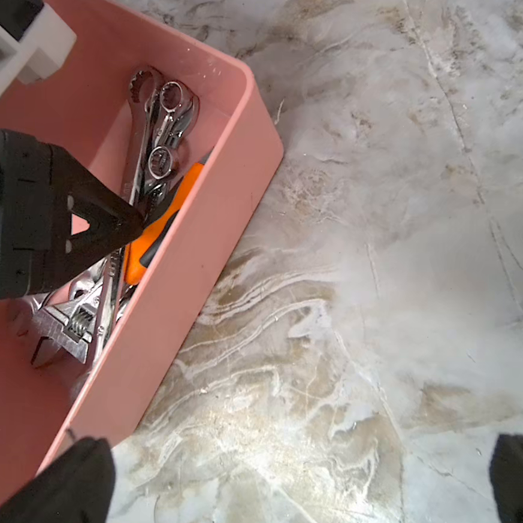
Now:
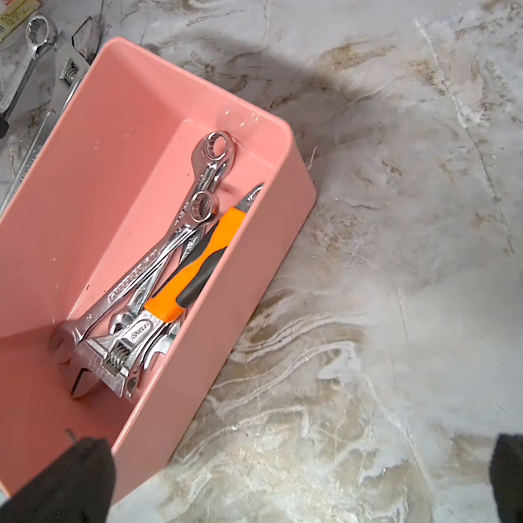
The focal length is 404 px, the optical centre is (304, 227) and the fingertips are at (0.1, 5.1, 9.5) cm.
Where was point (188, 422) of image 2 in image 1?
[155, 387]
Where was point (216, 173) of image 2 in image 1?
[173, 126]
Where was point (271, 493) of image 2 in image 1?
[243, 453]
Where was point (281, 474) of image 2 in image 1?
[253, 434]
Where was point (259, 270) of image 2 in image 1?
[223, 229]
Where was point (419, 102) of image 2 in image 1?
[388, 51]
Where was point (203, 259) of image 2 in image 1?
[167, 218]
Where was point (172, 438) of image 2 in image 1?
[139, 404]
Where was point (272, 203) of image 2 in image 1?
[233, 154]
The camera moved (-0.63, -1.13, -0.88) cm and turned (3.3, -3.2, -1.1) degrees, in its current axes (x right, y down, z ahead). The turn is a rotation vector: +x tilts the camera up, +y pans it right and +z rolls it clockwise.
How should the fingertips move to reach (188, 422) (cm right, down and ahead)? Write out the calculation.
Same point in image 1: (155, 387)
Lens distortion: small, but non-square pixels can throw off triangulation
Estimated depth: about 26.8 cm
Right of the camera: about -7.7 cm
Down from the camera: about 12.1 cm
Offset = (right, down, depth) - fingertips = (-7.7, 12.1, 26.8) - (0.1, 5.1, 9.5) = (-7.8, 7.0, 17.3) cm
Between the fingers? no
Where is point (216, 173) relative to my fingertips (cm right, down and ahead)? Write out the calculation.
Same point in image 1: (173, 126)
Lens distortion: small, but non-square pixels can throw off triangulation
Estimated depth: about 30.1 cm
Right of the camera: about -6.5 cm
Down from the camera: about -3.7 cm
Offset = (right, down, depth) - fingertips = (-6.5, -3.7, 30.1) - (0.1, 5.1, 9.5) = (-6.6, -8.8, 20.6) cm
Between the fingers? no
